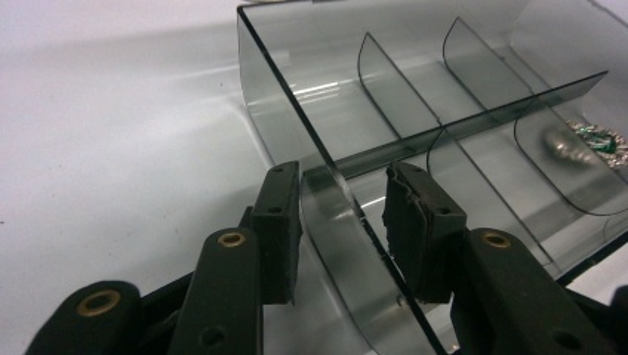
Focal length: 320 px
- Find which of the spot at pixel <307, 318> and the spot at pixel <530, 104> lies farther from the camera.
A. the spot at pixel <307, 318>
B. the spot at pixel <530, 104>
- B
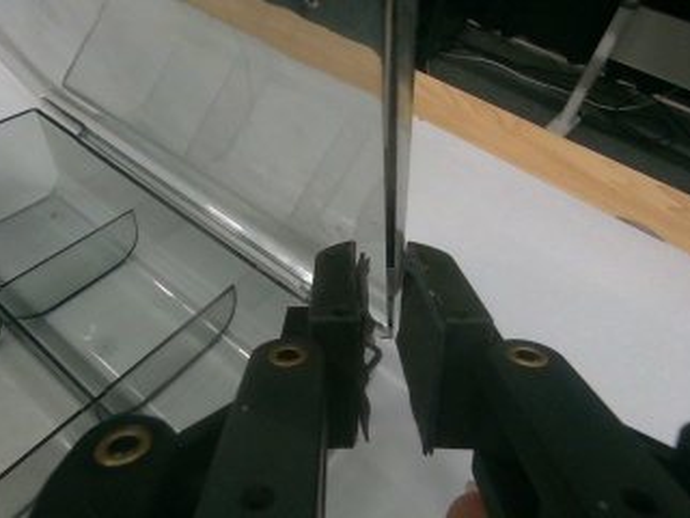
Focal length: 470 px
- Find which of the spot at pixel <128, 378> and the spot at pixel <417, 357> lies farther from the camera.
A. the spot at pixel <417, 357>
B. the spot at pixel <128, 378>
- B
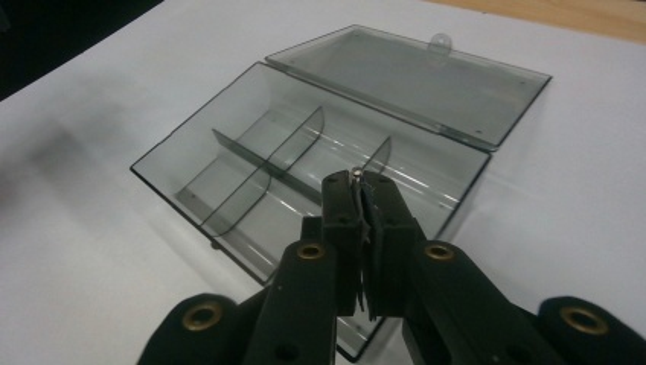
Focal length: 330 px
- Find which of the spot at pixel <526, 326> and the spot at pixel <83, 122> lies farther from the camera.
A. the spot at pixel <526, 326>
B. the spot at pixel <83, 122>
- B
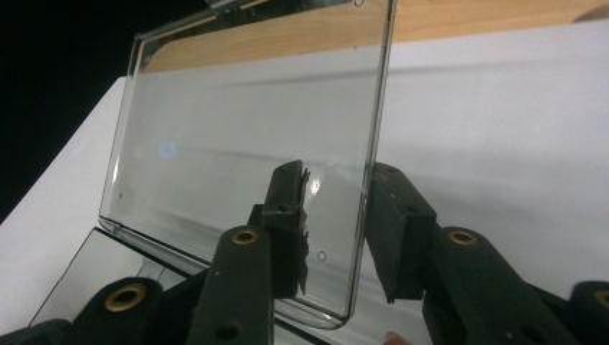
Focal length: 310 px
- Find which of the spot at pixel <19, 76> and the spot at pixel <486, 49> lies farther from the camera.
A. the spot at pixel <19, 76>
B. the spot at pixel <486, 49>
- A
